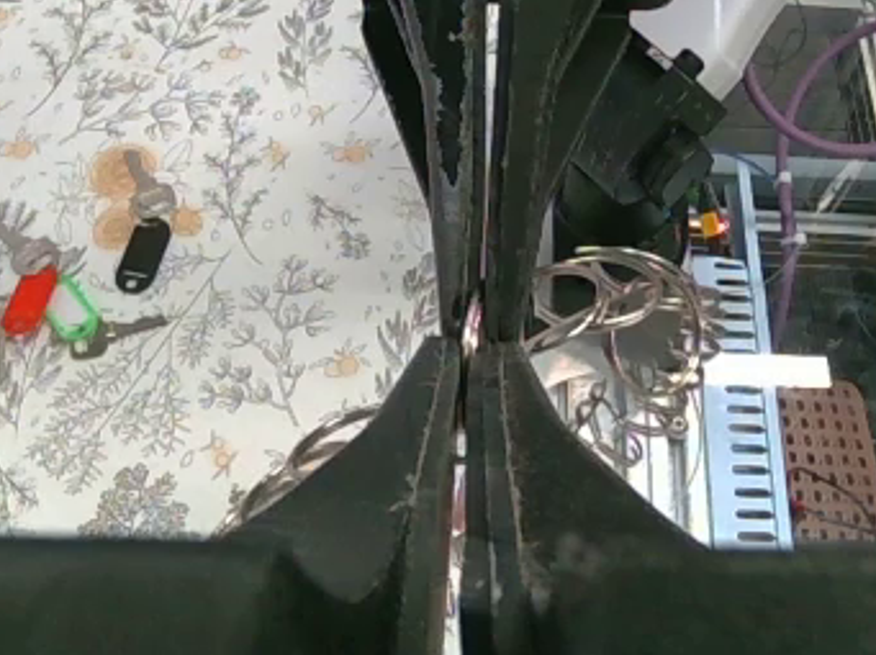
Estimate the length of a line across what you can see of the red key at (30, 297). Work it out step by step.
True size ≈ 4.0 cm
Opposite edges: (16, 337), (40, 270)
Apparent size = sqrt((40 - 16)^2 + (337 - 270)^2) = 71 px
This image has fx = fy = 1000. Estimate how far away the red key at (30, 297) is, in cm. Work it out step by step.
Depth = focal length * true size / apparent size = 1000 * 4.0 / 71 = 56.3 cm
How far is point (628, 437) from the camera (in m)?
0.506
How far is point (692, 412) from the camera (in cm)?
52.5
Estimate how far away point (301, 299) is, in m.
0.554
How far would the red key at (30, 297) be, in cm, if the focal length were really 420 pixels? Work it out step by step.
Depth = focal length * true size / apparent size = 420 * 4.0 / 71 = 23.7 cm
